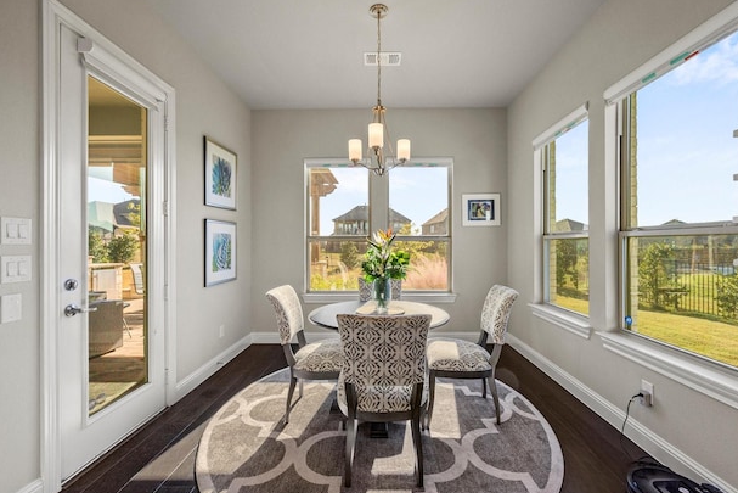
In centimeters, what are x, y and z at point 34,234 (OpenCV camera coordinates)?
(-162, -6, 180)

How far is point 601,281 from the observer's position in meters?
2.63

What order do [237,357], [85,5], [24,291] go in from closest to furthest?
[24,291]
[85,5]
[237,357]

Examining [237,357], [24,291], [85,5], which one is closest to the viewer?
[24,291]

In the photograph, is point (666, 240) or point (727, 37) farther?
point (666, 240)

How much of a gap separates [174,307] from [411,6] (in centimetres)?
288

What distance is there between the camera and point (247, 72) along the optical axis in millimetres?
3632

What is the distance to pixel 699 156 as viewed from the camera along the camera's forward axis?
1.94m

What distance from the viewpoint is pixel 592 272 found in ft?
9.02

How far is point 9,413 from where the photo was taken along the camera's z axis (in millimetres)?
1663

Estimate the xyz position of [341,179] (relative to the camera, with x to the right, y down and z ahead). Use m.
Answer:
(-0.35, -0.86, 4.65)

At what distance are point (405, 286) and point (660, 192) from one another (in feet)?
9.42

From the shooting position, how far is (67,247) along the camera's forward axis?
6.48 ft

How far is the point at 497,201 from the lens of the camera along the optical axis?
14.8 ft

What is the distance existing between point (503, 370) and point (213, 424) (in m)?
2.59

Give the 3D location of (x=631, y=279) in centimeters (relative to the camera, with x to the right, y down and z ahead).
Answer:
(182, 23, 248)

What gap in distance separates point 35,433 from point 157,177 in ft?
5.58

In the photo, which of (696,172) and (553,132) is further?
(553,132)

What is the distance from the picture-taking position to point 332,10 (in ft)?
8.67

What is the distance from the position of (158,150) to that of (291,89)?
176cm

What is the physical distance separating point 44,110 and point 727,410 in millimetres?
3586

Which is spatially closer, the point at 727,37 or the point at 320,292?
the point at 727,37

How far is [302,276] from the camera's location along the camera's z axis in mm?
4572
